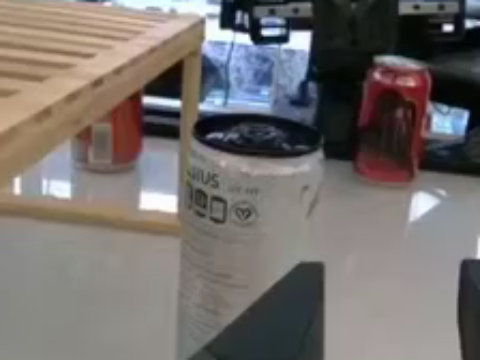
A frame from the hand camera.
### Can you estimate how wide the red can @ (395, 103) actually is?
6.3 cm

### Along its longest axis, how long is the red can @ (395, 103)?
12.4 cm

### What's the distance to the red canned beverage @ (110, 142) from the camera position?
65.1 cm

### What distance separates the red can @ (395, 103) from the camera?
66.9 cm

### In three-dimensional space, how far apart are the red canned beverage @ (110, 142) and the red can @ (395, 103)?
27.2 cm

